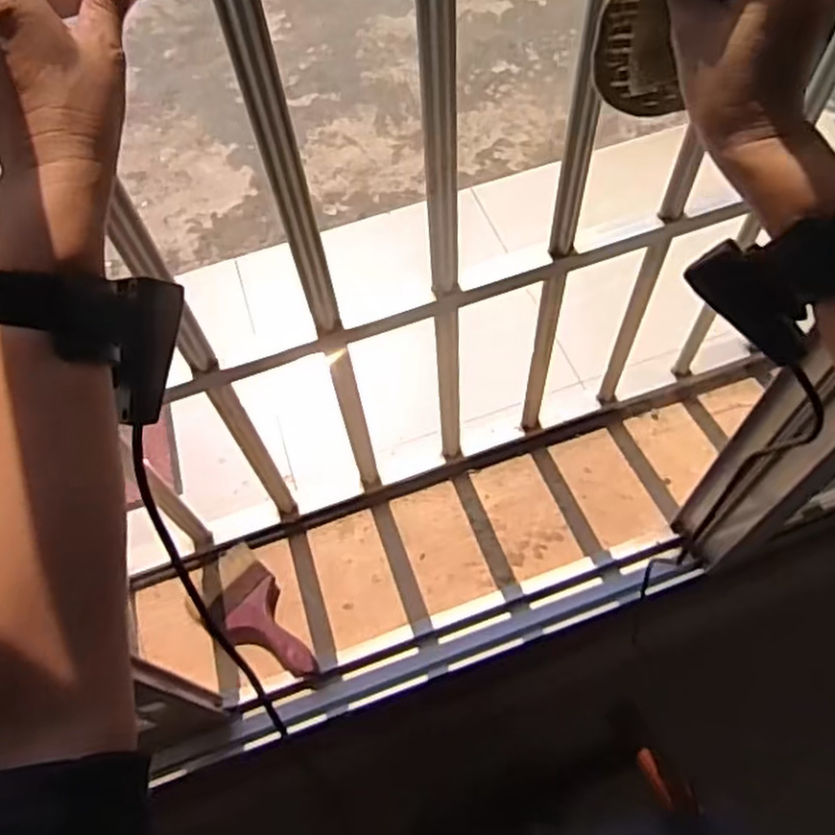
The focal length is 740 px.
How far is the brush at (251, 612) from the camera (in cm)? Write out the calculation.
Opposite edges: (235, 544), (308, 680)
Physical size across the view ≈ 19.0 cm
Size in the image = √((308 − 235)² + (680 − 544)²) = 154 px
Distance = focal length × physical size ÷ size in the image = 740 × 19.0 ÷ 154 = 91.3 cm
